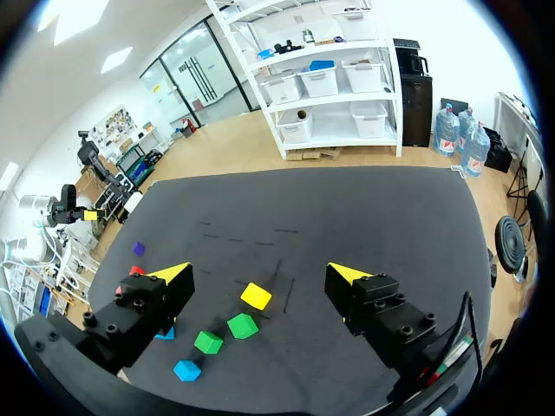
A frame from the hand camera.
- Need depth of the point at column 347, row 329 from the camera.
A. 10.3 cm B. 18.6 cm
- B. 18.6 cm
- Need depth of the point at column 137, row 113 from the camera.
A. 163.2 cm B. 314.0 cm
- B. 314.0 cm
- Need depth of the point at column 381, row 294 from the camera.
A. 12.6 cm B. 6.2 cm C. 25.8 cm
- B. 6.2 cm
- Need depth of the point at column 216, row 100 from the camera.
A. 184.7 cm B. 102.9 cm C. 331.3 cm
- C. 331.3 cm
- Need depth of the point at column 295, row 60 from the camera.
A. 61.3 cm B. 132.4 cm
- B. 132.4 cm
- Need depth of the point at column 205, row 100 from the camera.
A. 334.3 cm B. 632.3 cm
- A. 334.3 cm
